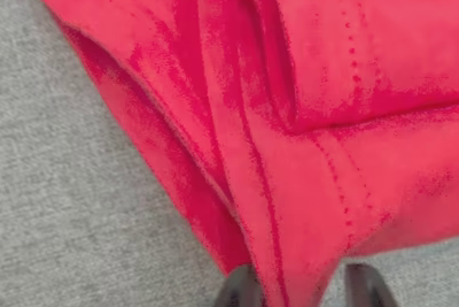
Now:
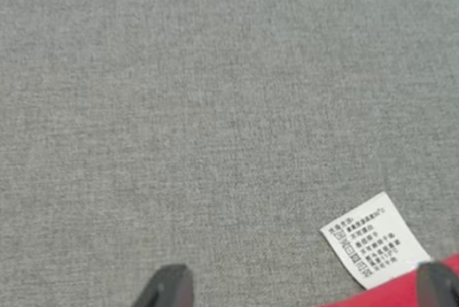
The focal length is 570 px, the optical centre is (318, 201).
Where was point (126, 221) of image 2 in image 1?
out of view
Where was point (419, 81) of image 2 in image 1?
out of view
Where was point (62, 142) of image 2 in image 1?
out of view
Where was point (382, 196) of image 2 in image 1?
out of view
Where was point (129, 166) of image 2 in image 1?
out of view
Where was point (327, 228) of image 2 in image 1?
out of view
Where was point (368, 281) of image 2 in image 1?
out of view
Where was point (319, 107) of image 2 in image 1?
out of view
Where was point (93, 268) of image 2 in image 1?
out of view
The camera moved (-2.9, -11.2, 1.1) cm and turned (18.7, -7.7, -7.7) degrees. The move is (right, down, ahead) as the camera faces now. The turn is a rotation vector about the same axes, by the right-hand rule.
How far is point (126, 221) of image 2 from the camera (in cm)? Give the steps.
Match in image 1: out of view, so can't triangulate
Estimated depth ≈ 17.9 cm
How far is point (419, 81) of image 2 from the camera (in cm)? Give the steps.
Match in image 1: out of view, so can't triangulate
Estimated depth ≈ 21.9 cm
